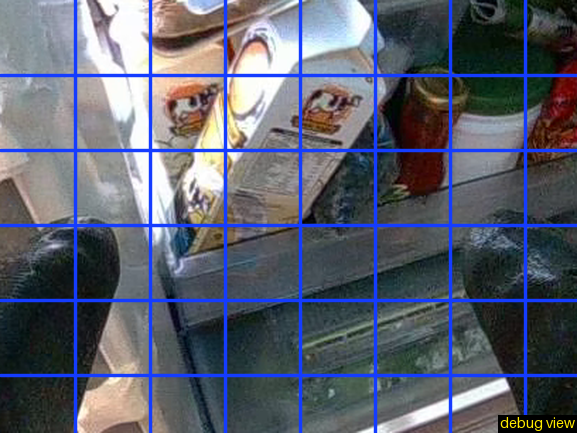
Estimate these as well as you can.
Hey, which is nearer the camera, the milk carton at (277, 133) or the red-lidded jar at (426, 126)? milk carton
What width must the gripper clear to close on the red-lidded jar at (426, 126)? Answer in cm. 3.6
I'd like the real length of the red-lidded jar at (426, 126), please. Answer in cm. 9.7
